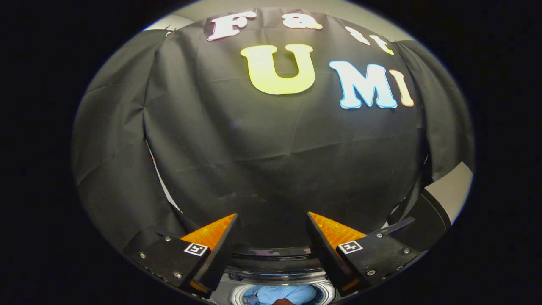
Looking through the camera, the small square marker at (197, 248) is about 60 millimetres away.
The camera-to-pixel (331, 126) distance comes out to 573 millimetres.
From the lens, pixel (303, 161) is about 604 millimetres away.
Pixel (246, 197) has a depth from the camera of 612 millimetres.
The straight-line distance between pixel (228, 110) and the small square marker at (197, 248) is 532 millimetres.
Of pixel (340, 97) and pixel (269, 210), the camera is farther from pixel (269, 210).
